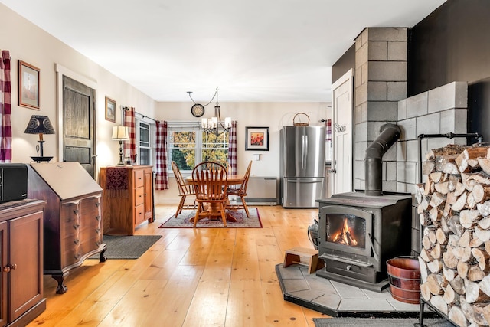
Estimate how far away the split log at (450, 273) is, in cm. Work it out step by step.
Endpoints: (443, 265), (450, 281)
Real size ≈ 9.3 cm
Size in pixels = √((450 - 443)² + (281 - 265)²) = 17 px
Focal length ≈ 320 px
Depth = focal length × real size / size in pixels = 320 × 9.3 / 17 = 175.1 cm
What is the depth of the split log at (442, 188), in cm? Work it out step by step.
Endpoints: (434, 187), (448, 187)
Real size ≈ 7.6 cm
Size in pixels = 448 - 434 = 14 px
Depth = focal length × real size / size in pixels = 320 × 7.6 / 14 = 173.7 cm
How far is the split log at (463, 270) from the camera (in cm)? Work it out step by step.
Endpoints: (462, 261), (463, 278)
Real size ≈ 8.3 cm
Size in pixels = √((463 - 462)² + (278 - 261)²) = 17 px
Depth = focal length × real size / size in pixels = 320 × 8.3 / 17 = 156.2 cm
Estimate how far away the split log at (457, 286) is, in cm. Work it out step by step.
Endpoints: (458, 275), (458, 294)
Real size ≈ 9.5 cm
Size in pixels = 294 - 275 = 19 px
Depth = focal length × real size / size in pixels = 320 × 9.5 / 19 = 160.0 cm
